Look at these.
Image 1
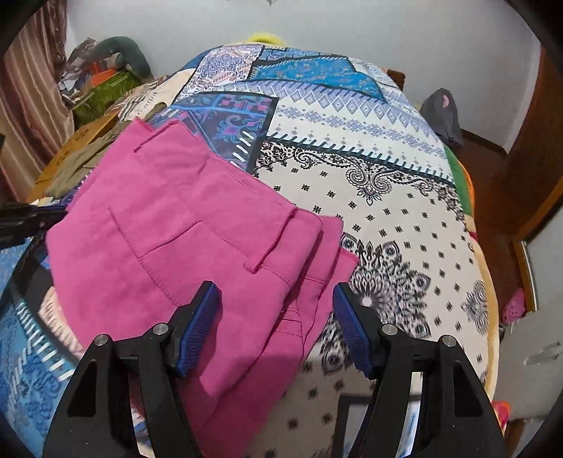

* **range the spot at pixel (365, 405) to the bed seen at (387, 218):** 6 inches
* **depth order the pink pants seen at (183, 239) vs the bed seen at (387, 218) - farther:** the bed
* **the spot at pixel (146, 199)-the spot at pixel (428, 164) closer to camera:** the spot at pixel (146, 199)
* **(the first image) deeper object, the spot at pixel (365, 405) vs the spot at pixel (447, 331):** the spot at pixel (447, 331)
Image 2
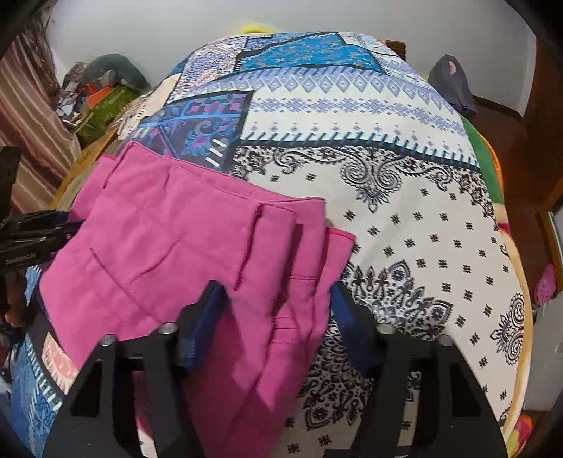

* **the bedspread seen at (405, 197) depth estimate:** 5 inches
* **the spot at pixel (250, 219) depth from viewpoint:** 5 inches
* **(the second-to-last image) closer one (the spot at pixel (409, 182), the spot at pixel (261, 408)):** the spot at pixel (261, 408)
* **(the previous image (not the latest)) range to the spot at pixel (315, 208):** 7 inches
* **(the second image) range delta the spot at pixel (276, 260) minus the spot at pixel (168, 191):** -1 inch
